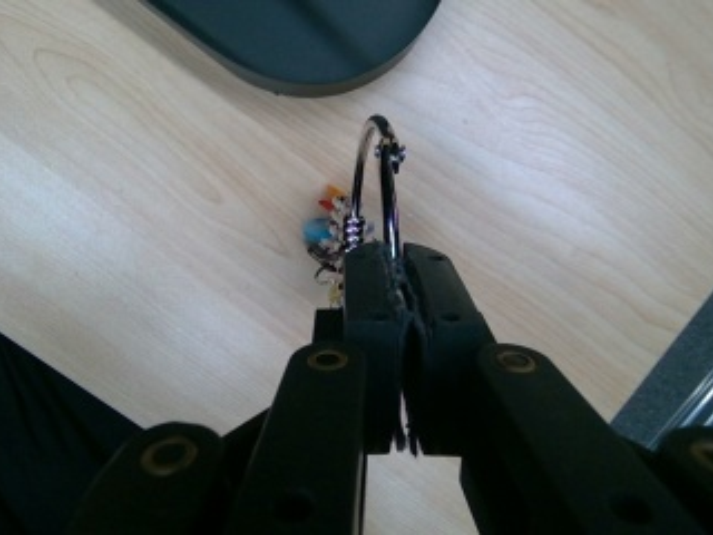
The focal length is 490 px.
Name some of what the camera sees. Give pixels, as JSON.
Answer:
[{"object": "key ring", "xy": [379, 186]}]

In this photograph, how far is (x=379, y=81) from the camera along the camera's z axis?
276 mm

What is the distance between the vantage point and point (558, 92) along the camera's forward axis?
0.939 feet

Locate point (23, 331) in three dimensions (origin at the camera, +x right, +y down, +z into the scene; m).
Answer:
(-0.189, 0.036, 0.272)

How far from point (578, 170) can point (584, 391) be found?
138 millimetres

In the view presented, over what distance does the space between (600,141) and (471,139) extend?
0.08 meters

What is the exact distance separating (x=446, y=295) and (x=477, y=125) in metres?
0.22

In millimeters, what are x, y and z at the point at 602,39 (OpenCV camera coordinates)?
(146, -135, 286)

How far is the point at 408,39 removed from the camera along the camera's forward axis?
27.2cm

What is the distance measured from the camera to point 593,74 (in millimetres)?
287

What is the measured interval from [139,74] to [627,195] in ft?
0.96

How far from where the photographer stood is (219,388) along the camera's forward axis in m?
0.28

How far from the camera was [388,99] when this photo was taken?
27.7 centimetres

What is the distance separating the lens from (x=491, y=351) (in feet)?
0.25

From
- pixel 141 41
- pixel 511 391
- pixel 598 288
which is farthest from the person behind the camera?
pixel 598 288

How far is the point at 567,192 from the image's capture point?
0.959 ft

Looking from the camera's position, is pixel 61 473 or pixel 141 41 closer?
pixel 141 41

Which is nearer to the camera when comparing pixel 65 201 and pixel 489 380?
pixel 489 380
